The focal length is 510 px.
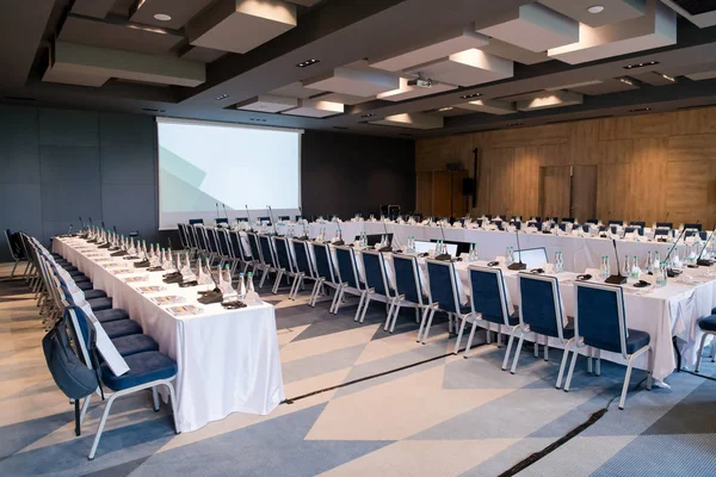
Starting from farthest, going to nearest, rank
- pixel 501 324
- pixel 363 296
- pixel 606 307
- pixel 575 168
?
pixel 575 168
pixel 363 296
pixel 501 324
pixel 606 307

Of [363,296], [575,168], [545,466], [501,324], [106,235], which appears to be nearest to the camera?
[545,466]

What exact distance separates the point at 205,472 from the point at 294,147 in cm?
1383

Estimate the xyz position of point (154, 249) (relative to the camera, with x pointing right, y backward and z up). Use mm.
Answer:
(-2615, -6504, -146)

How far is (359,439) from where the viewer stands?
3.42 metres

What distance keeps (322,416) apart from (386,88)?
6.98 m

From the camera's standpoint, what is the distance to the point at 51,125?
12.1 metres

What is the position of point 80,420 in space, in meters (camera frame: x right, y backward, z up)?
(-1.96, -3.57, -1.28)

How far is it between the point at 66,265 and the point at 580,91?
1098 centimetres

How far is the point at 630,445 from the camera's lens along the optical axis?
3311 mm

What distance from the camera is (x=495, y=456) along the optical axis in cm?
320

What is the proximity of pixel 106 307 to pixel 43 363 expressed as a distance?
0.75m

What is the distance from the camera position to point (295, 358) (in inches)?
199

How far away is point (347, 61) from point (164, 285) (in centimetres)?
429

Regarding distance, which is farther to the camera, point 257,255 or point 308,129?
point 308,129

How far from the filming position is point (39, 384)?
4391mm

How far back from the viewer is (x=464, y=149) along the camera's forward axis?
1723 centimetres

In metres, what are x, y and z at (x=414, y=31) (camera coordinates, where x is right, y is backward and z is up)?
(0.66, -5.89, 2.41)

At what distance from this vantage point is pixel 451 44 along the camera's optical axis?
6.65 m

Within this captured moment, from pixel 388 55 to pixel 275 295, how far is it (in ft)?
13.3

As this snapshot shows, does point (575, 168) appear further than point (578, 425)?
Yes

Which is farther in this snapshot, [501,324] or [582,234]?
[582,234]

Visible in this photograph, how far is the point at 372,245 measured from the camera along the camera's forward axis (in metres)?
8.16
